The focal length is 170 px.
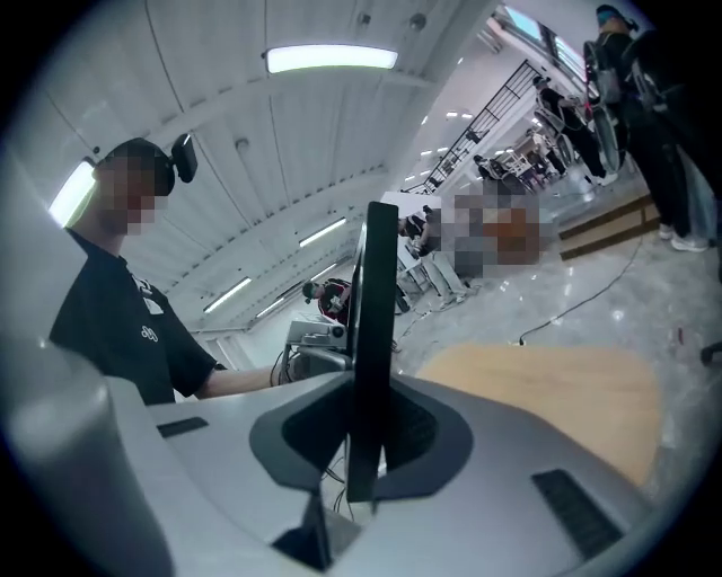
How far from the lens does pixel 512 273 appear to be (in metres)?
1.894

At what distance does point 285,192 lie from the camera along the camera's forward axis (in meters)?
2.186

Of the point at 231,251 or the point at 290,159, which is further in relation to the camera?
the point at 231,251

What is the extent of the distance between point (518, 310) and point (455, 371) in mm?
1251

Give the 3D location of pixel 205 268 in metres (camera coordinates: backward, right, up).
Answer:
(-2.052, -2.428, 0.318)

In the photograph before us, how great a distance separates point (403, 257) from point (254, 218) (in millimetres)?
3576

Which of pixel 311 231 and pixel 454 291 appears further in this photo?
pixel 311 231

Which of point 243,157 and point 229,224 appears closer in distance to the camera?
point 243,157

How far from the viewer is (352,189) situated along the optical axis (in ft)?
10.323

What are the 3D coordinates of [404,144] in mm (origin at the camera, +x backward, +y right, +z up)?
(-2494, 729, 2622)

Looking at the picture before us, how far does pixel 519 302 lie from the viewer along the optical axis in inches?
54.51

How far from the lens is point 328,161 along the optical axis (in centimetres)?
216.9

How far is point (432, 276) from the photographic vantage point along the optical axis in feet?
8.026

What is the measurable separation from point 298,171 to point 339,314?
2043mm

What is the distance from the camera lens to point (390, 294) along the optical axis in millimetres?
80

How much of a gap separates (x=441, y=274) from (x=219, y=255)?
3.384 metres

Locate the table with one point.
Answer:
[552, 393]

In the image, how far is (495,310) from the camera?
5.240 ft
